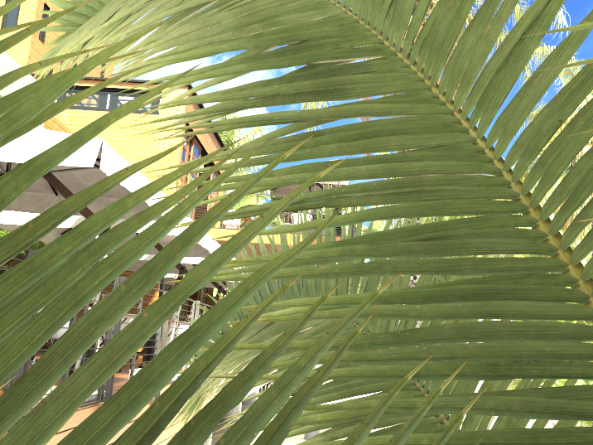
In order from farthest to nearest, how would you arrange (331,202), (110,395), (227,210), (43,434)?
(110,395), (331,202), (227,210), (43,434)

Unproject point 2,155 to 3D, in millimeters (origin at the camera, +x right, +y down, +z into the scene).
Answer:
(-2072, -475, 5225)

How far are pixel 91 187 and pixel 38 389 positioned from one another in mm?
168

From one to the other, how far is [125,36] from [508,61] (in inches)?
30.6

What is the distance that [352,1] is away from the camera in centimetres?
99

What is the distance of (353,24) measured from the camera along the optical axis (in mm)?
967

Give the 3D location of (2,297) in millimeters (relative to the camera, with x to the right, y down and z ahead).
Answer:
(-166, 42, 424)

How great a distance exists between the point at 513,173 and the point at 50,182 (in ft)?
20.2

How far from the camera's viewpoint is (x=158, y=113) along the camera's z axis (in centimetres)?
1983

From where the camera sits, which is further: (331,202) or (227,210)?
(331,202)

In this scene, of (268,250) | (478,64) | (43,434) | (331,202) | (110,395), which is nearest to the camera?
(43,434)

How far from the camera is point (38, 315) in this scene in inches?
15.7

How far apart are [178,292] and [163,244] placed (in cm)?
1068

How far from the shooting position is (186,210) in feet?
1.54

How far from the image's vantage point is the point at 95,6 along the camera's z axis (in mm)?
1879

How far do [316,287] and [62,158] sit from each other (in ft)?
4.08

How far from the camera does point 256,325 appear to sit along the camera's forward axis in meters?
1.84

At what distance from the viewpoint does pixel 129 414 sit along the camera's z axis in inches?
15.3

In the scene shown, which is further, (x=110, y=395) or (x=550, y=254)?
(x=110, y=395)

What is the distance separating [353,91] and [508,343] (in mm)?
369

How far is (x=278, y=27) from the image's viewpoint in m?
0.98

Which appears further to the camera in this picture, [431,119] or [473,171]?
[431,119]

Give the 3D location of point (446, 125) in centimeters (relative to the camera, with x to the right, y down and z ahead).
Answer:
(16, -10, 78)
